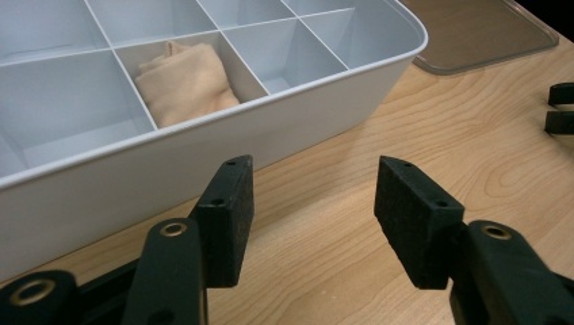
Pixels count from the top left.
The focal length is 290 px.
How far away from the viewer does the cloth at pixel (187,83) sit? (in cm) 15.4 centimeters
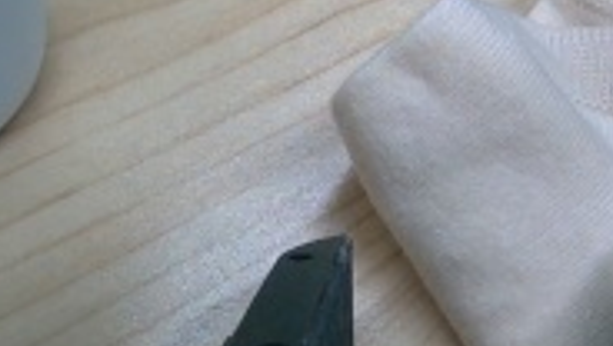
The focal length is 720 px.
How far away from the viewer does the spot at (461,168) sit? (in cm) 9.1 centimeters
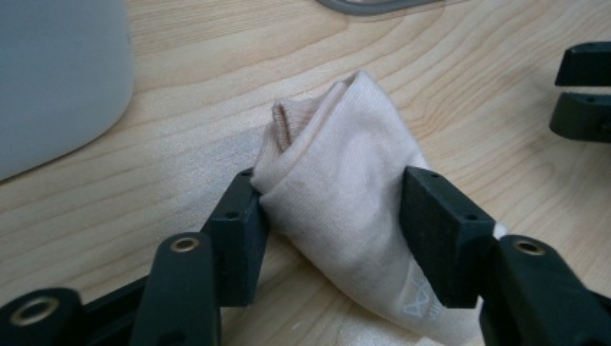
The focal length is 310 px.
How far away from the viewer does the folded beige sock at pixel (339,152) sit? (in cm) 8.3 centimeters
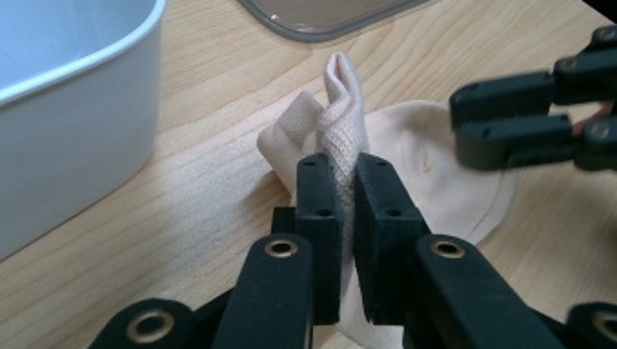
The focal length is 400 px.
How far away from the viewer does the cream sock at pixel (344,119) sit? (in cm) 10.0 centimeters
